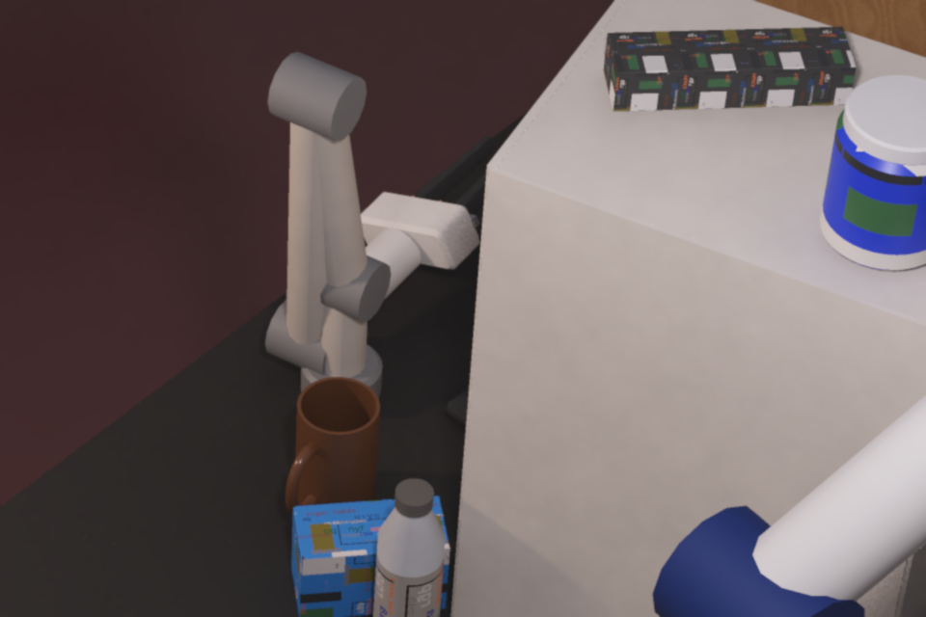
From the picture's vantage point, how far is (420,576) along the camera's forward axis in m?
2.49

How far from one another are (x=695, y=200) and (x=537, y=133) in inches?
5.06

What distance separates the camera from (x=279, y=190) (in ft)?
13.29

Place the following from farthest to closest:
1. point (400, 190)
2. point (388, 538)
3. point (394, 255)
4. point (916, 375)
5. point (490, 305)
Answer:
point (400, 190) > point (394, 255) > point (388, 538) > point (490, 305) > point (916, 375)

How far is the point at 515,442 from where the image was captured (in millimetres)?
2410

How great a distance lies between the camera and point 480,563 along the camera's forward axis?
251.3 centimetres

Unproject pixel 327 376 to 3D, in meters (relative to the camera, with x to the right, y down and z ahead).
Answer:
(-0.117, 0.059, 2.748)

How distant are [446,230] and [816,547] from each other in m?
0.87

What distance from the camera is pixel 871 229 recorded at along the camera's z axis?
2.17 m

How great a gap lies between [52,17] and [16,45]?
0.250 ft

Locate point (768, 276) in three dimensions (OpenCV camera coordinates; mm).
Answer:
(210, -22, 2192)

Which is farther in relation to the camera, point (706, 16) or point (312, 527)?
point (312, 527)

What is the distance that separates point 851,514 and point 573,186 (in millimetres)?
376

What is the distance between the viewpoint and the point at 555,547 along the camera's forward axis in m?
2.46

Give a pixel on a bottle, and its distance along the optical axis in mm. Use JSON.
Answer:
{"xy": [410, 555], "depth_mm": 2478}

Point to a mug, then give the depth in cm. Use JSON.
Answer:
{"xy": [335, 444], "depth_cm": 259.9}

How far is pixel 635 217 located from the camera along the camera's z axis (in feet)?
7.29

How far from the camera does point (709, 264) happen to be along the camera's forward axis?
2210mm

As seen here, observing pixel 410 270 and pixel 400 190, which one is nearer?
pixel 410 270
